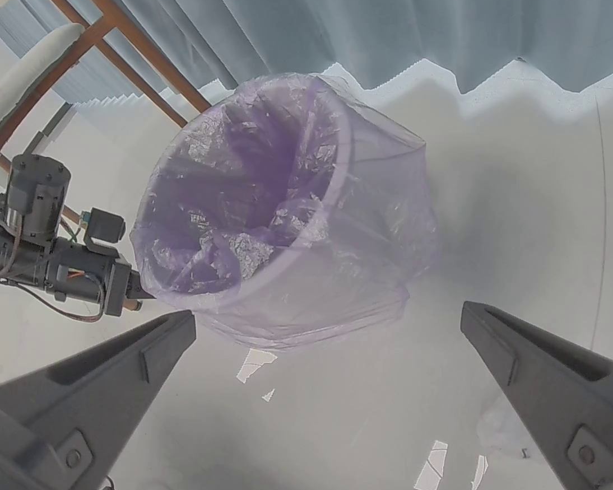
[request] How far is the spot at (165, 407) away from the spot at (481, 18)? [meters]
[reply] 0.796 meters.
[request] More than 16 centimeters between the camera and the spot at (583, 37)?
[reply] Yes.
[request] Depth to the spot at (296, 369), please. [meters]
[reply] 0.395 meters.
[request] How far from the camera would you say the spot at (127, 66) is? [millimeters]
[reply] 608 millimeters.
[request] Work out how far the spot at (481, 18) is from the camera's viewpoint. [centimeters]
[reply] 27.4 centimeters.
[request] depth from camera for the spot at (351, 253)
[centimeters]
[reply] 17.8 centimeters.
